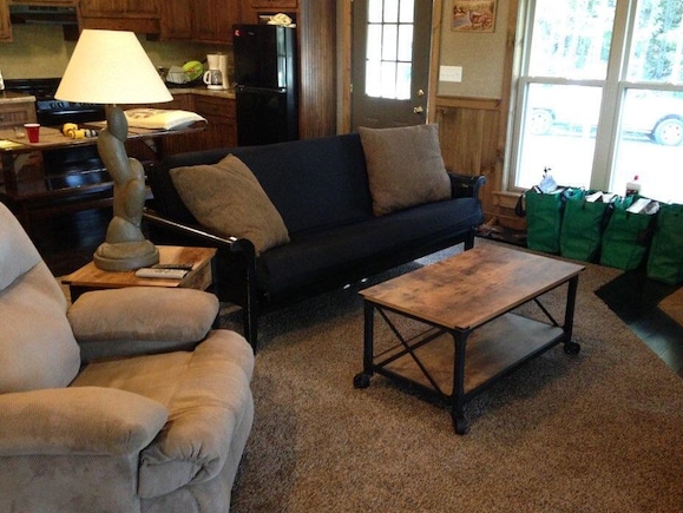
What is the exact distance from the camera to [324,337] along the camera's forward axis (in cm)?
325

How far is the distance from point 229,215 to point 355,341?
850mm

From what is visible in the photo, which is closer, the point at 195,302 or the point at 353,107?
the point at 195,302

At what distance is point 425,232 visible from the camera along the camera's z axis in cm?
375

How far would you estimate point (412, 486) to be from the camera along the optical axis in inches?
85.7

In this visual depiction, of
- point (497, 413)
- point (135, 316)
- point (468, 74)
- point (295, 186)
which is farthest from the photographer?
point (468, 74)

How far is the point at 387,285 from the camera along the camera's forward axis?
8.94 ft

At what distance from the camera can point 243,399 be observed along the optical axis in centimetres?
194

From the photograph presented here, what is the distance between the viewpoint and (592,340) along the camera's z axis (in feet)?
10.6

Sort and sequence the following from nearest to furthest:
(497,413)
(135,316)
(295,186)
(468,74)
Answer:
1. (135,316)
2. (497,413)
3. (295,186)
4. (468,74)

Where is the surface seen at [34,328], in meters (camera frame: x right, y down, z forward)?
(-0.90, 0.21, 1.96)

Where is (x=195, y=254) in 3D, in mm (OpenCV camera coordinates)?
(-624, -10, 2845)

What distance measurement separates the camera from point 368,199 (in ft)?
13.1

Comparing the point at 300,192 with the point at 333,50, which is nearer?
the point at 300,192

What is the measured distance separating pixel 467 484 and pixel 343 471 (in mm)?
418

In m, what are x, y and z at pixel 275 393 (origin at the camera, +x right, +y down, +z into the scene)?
(-0.27, 0.57, 2.75)

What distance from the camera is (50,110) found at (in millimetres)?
5784

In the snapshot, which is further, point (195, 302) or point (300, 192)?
point (300, 192)

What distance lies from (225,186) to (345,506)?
162cm

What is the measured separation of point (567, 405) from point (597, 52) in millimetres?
2809

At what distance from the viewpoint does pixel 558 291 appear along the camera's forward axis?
3791 millimetres

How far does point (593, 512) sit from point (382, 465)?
2.27ft

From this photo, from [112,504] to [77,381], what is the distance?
0.57 m
